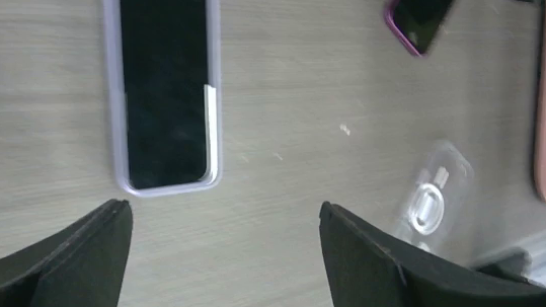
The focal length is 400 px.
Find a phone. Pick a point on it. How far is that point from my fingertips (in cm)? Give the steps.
Where the fingertips would meet: pixel (225, 211), depth ≈ 14.9 cm
Phone: pixel (162, 13), depth ≈ 26.9 cm
Forward = object depth − fingertip depth = 26.9 − 14.9 = 12.0 cm
Right of the fingertips ≈ -4.5 cm
Down from the fingertips ≈ -11.9 cm
Distance = √(forward² + right² + down²) = √(12.0² + (-4.5)² + (-11.9)²) = 17.5 cm
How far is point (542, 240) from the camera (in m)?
0.616
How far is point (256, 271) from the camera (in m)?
0.354
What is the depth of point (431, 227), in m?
0.469
